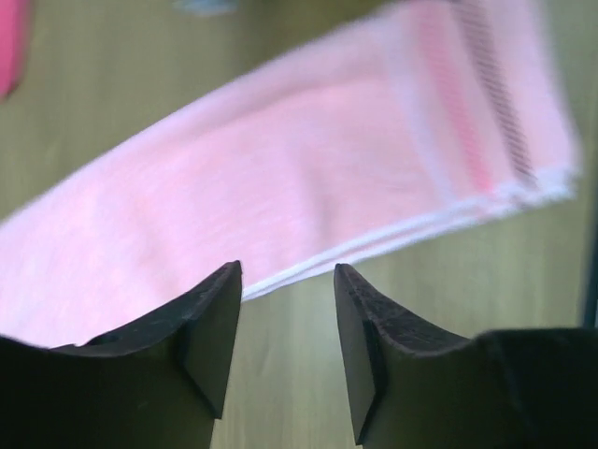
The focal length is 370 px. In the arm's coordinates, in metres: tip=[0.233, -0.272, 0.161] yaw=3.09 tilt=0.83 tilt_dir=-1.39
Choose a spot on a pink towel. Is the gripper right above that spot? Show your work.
Pink towel: pixel (416, 125)
Where the gripper would land: (339, 235)
Gap right in the image ~ 0.057 m
Gap up in the image ~ 0.082 m
Image right, in the arm's axes = (cos(yaw), sin(yaw)) = (cos(3.09), sin(3.09)) = (-0.999, 0.052)
Image up, in the arm's axes = (-sin(yaw), cos(yaw)) = (-0.052, -0.999)
Move = gap right * image right + gap up * image up = 0.057 * (-0.999, 0.052) + 0.082 * (-0.052, -0.999) = (-0.061, -0.079) m
Target = tip + move = (0.233, -0.272) + (-0.061, -0.079) = (0.172, -0.351) m
Distance to move = sqrt((-0.061)**2 + (-0.079)**2) = 0.100 m
Lined up (within 0.02 m)? 0.100 >= 0.02, so no
